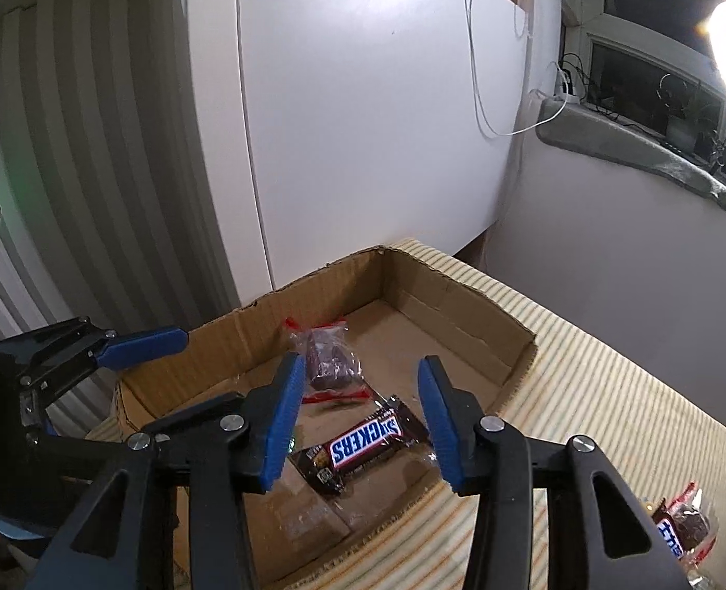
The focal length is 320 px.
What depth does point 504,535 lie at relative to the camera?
4.3 cm

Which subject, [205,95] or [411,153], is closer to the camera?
[205,95]

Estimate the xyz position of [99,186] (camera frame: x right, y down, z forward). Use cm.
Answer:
(-26.3, -10.4, 22.5)

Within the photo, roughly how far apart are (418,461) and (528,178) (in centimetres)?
65.2

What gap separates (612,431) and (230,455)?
0.950 ft

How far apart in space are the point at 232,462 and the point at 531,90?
77.6cm

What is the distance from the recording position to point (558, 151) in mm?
532

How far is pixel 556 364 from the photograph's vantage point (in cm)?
25.5

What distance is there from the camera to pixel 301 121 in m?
0.23

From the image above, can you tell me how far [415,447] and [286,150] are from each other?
24.5cm

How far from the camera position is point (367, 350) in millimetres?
266

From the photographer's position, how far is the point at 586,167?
19.83 inches

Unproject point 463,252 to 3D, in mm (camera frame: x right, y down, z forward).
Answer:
(243, -101, 747)

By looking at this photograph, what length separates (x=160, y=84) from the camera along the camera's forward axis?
0.666 feet

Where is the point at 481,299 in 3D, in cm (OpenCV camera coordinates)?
(8.9, 0.4, 23.2)

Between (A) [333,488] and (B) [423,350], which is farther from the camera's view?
(B) [423,350]

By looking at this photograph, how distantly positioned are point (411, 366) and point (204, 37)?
0.29 m

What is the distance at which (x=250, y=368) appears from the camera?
248mm

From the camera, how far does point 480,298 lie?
23.2cm

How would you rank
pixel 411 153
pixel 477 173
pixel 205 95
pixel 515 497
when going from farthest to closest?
pixel 477 173 > pixel 411 153 > pixel 205 95 > pixel 515 497

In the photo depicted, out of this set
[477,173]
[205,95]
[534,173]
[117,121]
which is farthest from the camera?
[534,173]

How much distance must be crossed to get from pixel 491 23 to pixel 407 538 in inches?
24.46

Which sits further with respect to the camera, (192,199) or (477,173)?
(477,173)
